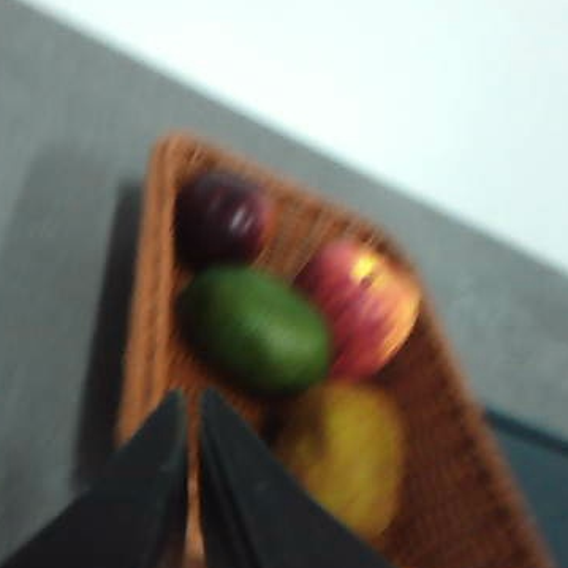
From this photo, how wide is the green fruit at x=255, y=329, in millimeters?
57mm

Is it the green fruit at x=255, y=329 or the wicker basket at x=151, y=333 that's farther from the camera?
the green fruit

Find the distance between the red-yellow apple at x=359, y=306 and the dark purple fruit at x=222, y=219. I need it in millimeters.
91mm

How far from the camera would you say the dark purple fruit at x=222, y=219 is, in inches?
16.2in

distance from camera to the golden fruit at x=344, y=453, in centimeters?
29.8cm

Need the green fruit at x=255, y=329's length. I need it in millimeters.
83mm

